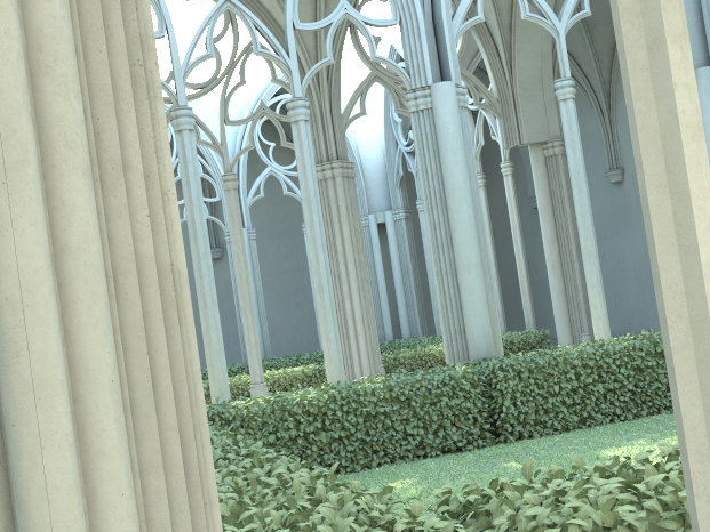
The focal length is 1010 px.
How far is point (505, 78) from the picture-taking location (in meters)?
17.1

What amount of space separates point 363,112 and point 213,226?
12466mm

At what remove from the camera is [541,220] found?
1710 cm

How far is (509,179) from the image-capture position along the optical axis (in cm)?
1878

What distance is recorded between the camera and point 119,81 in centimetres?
220

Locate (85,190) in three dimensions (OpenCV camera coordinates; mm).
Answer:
(-546, -154, 2054)

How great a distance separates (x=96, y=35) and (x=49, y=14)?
14 cm

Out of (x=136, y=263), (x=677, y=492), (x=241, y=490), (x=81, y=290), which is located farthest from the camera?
(x=241, y=490)

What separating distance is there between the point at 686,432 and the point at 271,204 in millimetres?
26464

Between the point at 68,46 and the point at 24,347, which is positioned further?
the point at 68,46

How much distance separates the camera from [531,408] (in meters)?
10.5

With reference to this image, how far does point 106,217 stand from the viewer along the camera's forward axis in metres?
2.14

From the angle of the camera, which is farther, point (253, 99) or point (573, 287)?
point (253, 99)

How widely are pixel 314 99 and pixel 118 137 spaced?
14.0 metres

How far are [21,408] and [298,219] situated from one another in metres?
27.2

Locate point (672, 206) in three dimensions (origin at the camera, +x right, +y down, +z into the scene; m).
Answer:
(0.82, -0.16, 2.62)

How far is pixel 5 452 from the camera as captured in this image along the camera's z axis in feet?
6.38

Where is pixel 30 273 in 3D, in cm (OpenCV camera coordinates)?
(-61, 1, 190)

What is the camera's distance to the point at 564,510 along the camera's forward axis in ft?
10.1

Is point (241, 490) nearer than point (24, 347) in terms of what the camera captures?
No

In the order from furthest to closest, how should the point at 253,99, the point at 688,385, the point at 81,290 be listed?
the point at 253,99
the point at 688,385
the point at 81,290

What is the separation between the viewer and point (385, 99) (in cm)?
2434

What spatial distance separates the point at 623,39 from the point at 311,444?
7649 millimetres
